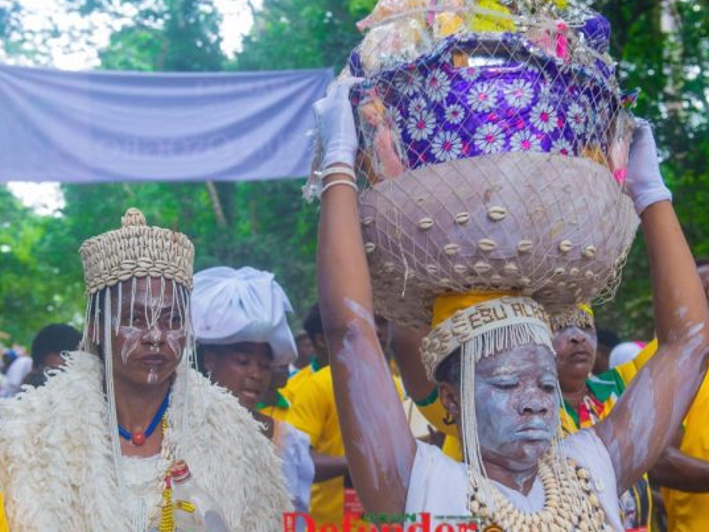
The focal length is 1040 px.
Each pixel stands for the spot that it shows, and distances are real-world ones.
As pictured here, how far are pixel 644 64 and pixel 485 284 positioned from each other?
1001 cm

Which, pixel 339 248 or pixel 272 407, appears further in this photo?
pixel 272 407

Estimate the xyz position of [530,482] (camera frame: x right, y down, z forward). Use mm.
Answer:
(475, 586, 2812)

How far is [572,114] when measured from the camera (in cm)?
272

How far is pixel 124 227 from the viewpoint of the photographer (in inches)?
138

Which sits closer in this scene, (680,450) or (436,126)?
(436,126)

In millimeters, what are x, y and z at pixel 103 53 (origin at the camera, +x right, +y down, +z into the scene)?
(-5106, -4332, 21531)

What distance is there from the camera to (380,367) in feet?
8.76

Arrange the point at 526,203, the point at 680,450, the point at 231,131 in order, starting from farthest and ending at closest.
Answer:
the point at 231,131
the point at 680,450
the point at 526,203

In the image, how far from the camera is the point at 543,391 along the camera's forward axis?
277 centimetres

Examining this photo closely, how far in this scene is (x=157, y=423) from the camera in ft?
11.5

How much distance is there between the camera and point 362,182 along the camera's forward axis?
2.89 metres

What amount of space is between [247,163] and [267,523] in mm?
4934

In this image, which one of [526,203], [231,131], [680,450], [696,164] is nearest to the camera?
[526,203]

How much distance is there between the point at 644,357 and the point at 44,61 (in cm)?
1556

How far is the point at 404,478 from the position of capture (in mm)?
2626

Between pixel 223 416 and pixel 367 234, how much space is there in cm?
115

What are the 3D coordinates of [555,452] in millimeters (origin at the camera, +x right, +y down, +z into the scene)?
(555, 515, 2871)

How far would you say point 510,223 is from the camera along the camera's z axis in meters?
2.58

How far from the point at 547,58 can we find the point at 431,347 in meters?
0.84

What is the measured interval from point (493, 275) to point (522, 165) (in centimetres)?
30

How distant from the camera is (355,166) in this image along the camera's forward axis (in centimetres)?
289
